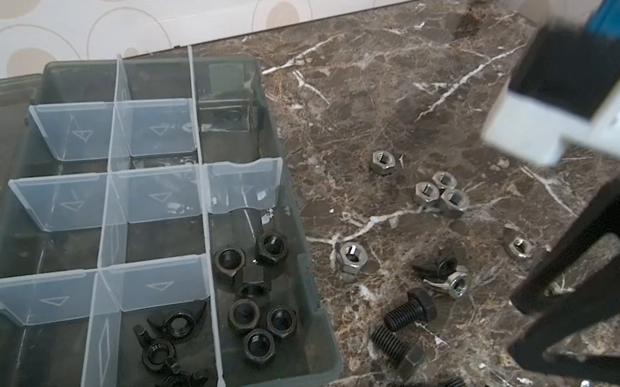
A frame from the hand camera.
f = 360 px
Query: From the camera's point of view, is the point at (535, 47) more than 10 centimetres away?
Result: Yes.
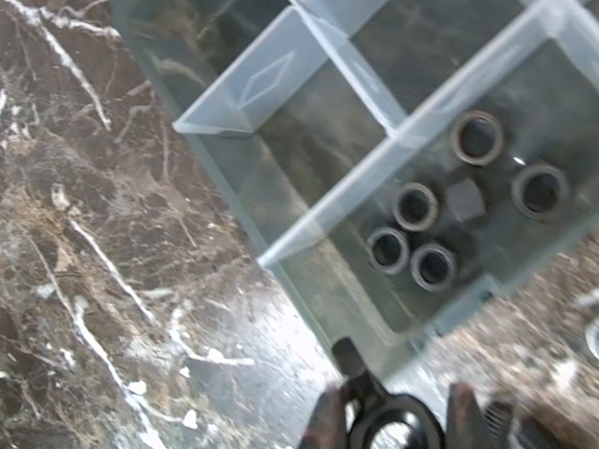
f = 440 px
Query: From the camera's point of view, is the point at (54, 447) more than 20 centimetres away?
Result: Yes.
